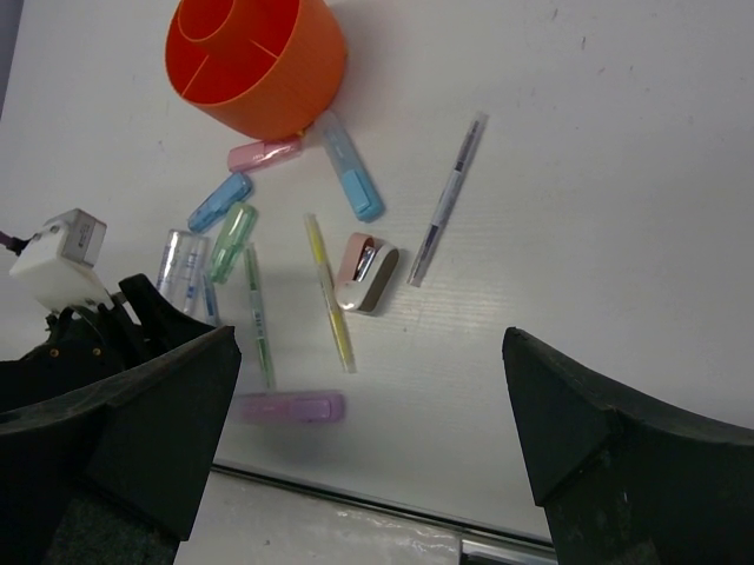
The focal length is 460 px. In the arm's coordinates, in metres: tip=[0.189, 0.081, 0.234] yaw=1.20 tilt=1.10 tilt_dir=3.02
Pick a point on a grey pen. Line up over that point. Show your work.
Grey pen: pixel (447, 201)
Going straight down, the gripper lands at: (507, 351)
Offset right in the picture ≈ -0.044 m
Offset up in the picture ≈ 0.120 m
Picture right, in the arm's axes = (cos(yaw), sin(yaw)) = (cos(1.20), sin(1.20)) = (0.362, 0.932)
Picture up, in the arm's axes = (-sin(yaw), cos(yaw)) = (-0.932, 0.362)
Move = offset right × picture right + offset up × picture up = -0.044 × (0.362, 0.932) + 0.120 × (-0.932, 0.362) = (-0.128, 0.002) m
Goal = tip + move = (0.189, 0.081) + (-0.128, 0.002) = (0.061, 0.083) m
Length of the move = √((-0.128)² + 0.002²) = 0.128 m
Lined up already (within 0.02 m)? 0.128 ≥ 0.02, so no
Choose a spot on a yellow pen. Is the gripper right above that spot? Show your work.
Yellow pen: pixel (326, 294)
Going straight down, the gripper lands at: (507, 351)
Offset right in the picture ≈ -0.157 m
Offset up in the picture ≈ 0.051 m
Picture right, in the arm's axes = (cos(yaw), sin(yaw)) = (cos(1.20), sin(1.20)) = (0.362, 0.932)
Picture up, in the arm's axes = (-sin(yaw), cos(yaw)) = (-0.932, 0.362)
Move = offset right × picture right + offset up × picture up = -0.157 × (0.362, 0.932) + 0.051 × (-0.932, 0.362) = (-0.104, -0.128) m
Goal = tip + move = (0.189, 0.081) + (-0.104, -0.128) = (0.085, -0.047) m
Length of the move = √((-0.104)² + (-0.128)²) = 0.165 m
Lined up (within 0.02 m)? 0.165 ≥ 0.02, so no
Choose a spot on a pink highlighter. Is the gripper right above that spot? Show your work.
Pink highlighter: pixel (266, 153)
Going straight down, the gripper lands at: (507, 351)
Offset right in the picture ≈ -0.224 m
Offset up in the picture ≈ 0.193 m
Picture right, in the arm's axes = (cos(yaw), sin(yaw)) = (cos(1.20), sin(1.20)) = (0.362, 0.932)
Picture up, in the arm's axes = (-sin(yaw), cos(yaw)) = (-0.932, 0.362)
Move = offset right × picture right + offset up × picture up = -0.224 × (0.362, 0.932) + 0.193 × (-0.932, 0.362) = (-0.261, -0.139) m
Goal = tip + move = (0.189, 0.081) + (-0.261, -0.139) = (-0.072, -0.058) m
Length of the move = √((-0.261)² + (-0.139)²) = 0.296 m
Lined up (within 0.02 m)? 0.296 ≥ 0.02, so no
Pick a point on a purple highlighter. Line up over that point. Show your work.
Purple highlighter: pixel (295, 407)
Going straight down, the gripper lands at: (507, 351)
Offset right in the picture ≈ -0.183 m
Offset up in the picture ≈ -0.049 m
Picture right, in the arm's axes = (cos(yaw), sin(yaw)) = (cos(1.20), sin(1.20)) = (0.362, 0.932)
Picture up, in the arm's axes = (-sin(yaw), cos(yaw)) = (-0.932, 0.362)
Move = offset right × picture right + offset up × picture up = -0.183 × (0.362, 0.932) + (-0.049) × (-0.932, 0.362) = (-0.021, -0.188) m
Goal = tip + move = (0.189, 0.081) + (-0.021, -0.188) = (0.168, -0.107) m
Length of the move = √((-0.021)² + (-0.188)²) = 0.189 m
Lined up already (within 0.02 m)? 0.189 ≥ 0.02, so no
